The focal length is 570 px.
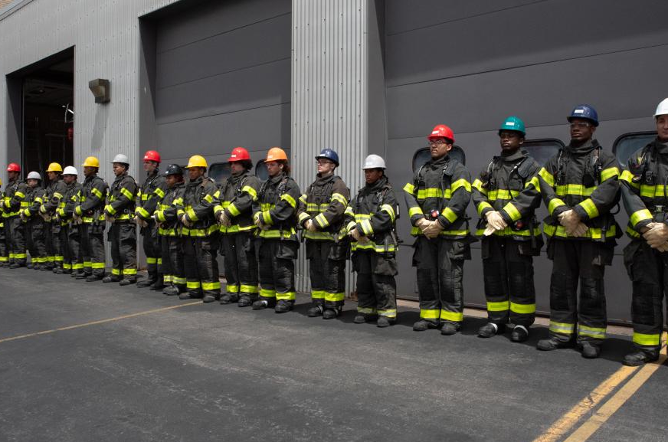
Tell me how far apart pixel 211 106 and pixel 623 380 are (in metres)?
9.30

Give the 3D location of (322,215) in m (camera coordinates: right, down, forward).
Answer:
(-0.14, -0.07, 7.03)

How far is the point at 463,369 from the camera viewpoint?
4916 millimetres

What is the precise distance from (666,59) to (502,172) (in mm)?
2346

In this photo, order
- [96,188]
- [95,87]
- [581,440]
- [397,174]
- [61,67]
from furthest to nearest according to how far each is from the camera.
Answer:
[61,67] → [95,87] → [96,188] → [397,174] → [581,440]

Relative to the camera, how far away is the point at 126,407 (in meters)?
4.09

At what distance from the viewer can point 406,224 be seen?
8621 millimetres

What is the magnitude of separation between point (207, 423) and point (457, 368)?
89.0 inches

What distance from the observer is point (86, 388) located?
4.52m

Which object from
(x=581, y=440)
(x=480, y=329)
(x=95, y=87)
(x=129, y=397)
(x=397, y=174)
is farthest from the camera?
(x=95, y=87)

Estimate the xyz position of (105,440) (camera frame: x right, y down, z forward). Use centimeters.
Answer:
(-143, 138, 353)

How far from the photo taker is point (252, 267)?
8173 mm

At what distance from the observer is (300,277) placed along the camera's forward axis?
9.42m

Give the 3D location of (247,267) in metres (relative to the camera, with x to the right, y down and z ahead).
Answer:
(-1.25, 0.67, 8.17)

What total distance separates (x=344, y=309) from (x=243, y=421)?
14.0 feet

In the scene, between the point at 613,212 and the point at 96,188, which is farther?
the point at 96,188

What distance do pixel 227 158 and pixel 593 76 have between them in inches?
271

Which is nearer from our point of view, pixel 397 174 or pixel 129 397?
pixel 129 397

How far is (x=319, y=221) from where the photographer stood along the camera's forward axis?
7018mm

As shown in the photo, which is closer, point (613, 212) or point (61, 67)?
point (613, 212)

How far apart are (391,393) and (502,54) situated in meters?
5.15

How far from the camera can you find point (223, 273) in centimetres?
1130

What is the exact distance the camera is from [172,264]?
9150 mm
